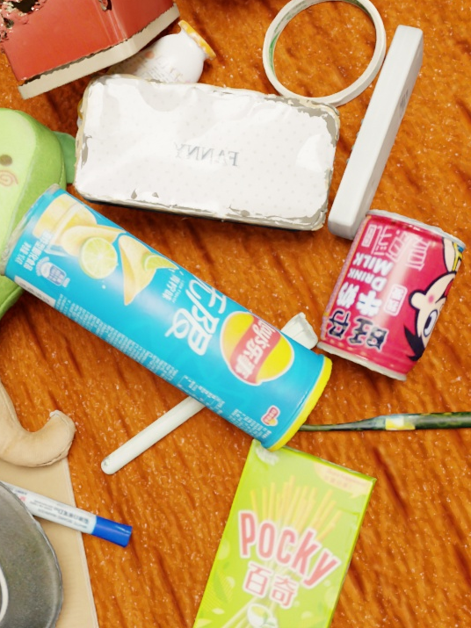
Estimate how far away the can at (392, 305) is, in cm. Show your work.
Endpoints: (419, 221), (360, 364)
Physical span ≈ 9.8 cm
Apparent span = sqrt((419 - 360)^2 + (364 - 221)^2) = 155 px
Focal length ≈ 810 px
Distance from the camera = focal length * physical span / apparent span = 810 * 9.8 / 155 = 51.2 cm
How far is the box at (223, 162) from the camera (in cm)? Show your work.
Endpoints: (76, 132), (333, 169)
Physical span ≈ 17.3 cm
Apparent span = sqrt((333 - 76)^2 + (169 - 132)^2) = 260 px
Distance from the camera = focal length * physical span / apparent span = 810 * 17.3 / 260 = 53.9 cm
